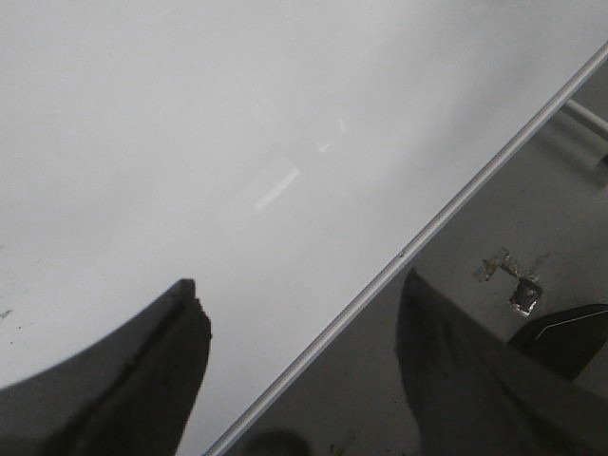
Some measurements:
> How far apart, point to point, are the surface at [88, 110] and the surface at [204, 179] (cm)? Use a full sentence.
The direct distance between the surface at [88, 110] and the surface at [204, 179] works out to 7.8 centimetres.
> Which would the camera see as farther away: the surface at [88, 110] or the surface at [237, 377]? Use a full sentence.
Between the surface at [88, 110] and the surface at [237, 377], the object deeper in the scene is the surface at [237, 377].
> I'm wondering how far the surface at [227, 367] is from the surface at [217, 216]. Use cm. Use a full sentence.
The surface at [217, 216] and the surface at [227, 367] are 12.9 centimetres apart.
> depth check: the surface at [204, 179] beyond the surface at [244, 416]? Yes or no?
no
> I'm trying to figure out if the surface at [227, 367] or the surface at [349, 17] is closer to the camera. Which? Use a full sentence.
Between the surface at [227, 367] and the surface at [349, 17], the one that comes first in depth is the surface at [349, 17].
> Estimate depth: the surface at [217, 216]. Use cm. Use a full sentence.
Relative to the camera, the surface at [217, 216] sits at a depth of 31.2 centimetres.
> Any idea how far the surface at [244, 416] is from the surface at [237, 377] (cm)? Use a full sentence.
Measured point to point, the surface at [244, 416] and the surface at [237, 377] are 4.7 centimetres apart.
